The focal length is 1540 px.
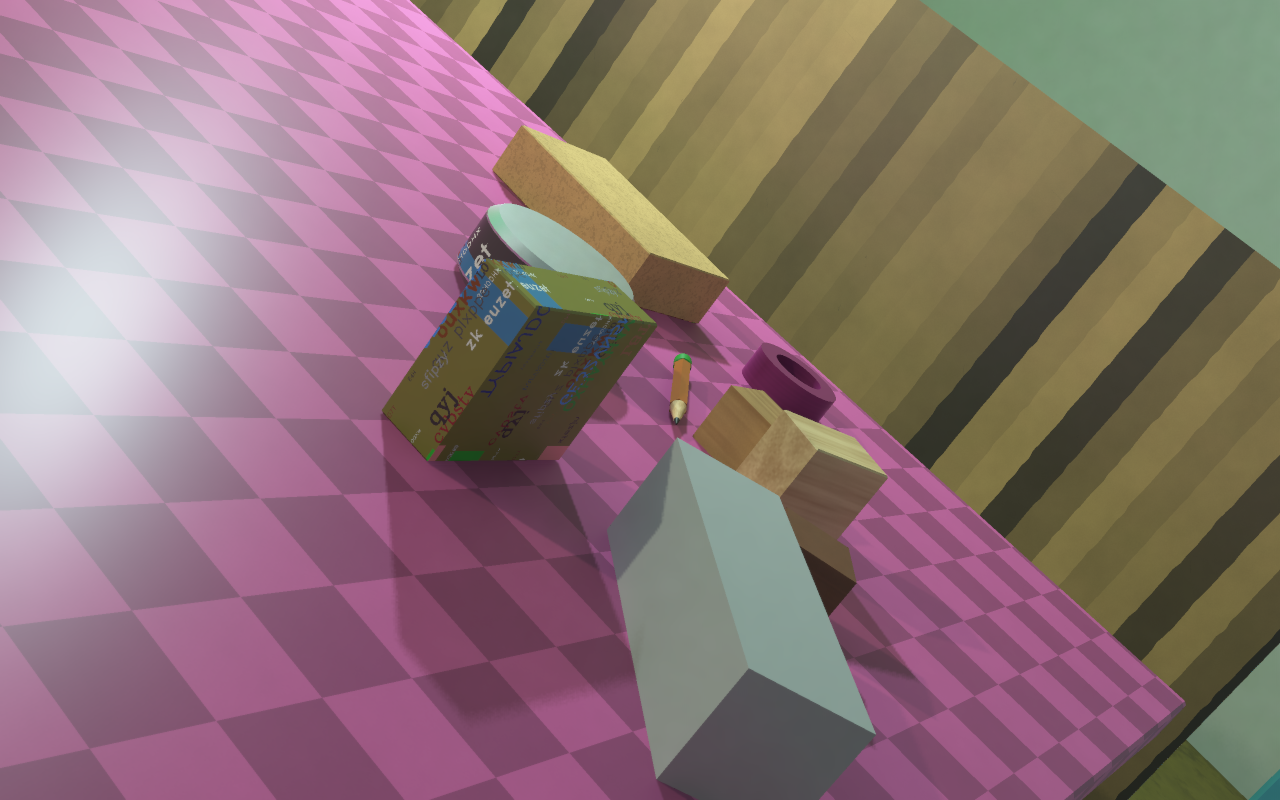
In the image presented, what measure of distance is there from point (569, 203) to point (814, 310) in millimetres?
457

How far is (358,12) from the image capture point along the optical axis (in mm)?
1048

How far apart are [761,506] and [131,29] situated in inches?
15.40

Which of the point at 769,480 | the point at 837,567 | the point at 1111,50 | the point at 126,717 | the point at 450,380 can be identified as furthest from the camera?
the point at 1111,50

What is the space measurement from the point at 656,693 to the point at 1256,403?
783 mm

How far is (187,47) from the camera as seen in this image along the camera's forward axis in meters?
0.760

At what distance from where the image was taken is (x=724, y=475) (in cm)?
57.3

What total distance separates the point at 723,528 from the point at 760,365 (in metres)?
0.360

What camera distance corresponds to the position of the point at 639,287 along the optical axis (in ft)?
2.820

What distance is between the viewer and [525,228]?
28.64 inches

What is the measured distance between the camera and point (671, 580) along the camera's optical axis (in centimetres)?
52.0

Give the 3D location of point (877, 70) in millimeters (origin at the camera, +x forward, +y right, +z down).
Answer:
(1276, 196, -272)

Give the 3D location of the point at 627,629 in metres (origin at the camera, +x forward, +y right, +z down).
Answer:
(0.530, -0.004, 0.079)

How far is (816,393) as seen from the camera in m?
0.878

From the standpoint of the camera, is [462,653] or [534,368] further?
[534,368]

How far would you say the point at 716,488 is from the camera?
55.6 cm

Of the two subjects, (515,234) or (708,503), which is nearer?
(708,503)
